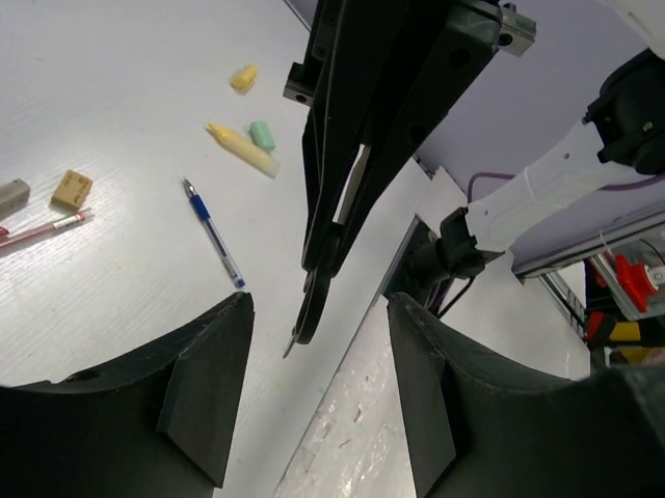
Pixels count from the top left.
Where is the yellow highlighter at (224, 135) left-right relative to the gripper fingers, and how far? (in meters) left: 0.129 m
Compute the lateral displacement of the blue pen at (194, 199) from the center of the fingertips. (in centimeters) left: 14.7 cm
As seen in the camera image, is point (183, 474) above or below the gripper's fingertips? below
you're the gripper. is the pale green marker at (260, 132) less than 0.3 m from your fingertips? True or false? false
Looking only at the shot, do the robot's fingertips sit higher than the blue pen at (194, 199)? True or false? false
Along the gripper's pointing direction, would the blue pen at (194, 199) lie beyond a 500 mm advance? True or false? false
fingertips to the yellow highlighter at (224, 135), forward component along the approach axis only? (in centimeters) approx. 34.8 cm
